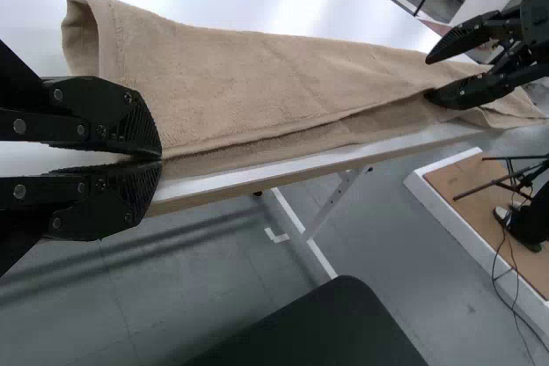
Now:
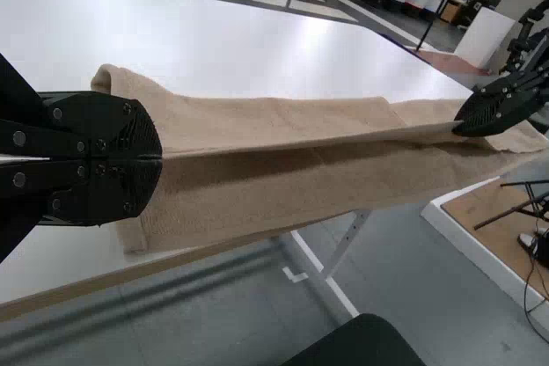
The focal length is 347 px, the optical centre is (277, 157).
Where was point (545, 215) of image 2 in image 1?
[522, 189]
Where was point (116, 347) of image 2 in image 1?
[94, 297]
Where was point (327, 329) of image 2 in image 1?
[305, 288]
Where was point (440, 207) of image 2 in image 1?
[422, 177]
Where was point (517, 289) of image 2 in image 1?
[487, 258]
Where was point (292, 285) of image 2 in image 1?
[273, 245]
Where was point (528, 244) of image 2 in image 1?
[502, 216]
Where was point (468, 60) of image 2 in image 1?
hidden
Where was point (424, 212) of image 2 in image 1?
[406, 181]
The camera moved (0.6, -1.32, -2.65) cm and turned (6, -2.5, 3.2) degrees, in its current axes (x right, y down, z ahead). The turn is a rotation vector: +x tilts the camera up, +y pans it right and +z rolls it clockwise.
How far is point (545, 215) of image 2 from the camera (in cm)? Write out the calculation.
In image 1: (522, 189)
Lens distortion: small
With the camera's turn undone = (522, 189) rotated by (-6, 2.5, -3.2) degrees = (552, 213)
Shift in x = 552 - 545 = 7 px, too small to triangulate
Depth: about 186.6 cm
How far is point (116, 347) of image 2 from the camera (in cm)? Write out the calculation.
In image 1: (94, 297)
Lens distortion: small
With the camera's turn undone = (94, 297) rotated by (-6, 2.5, -3.2) degrees = (114, 348)
Shift in x = 114 - 116 = -2 px, too small to triangulate
Depth: about 87.8 cm
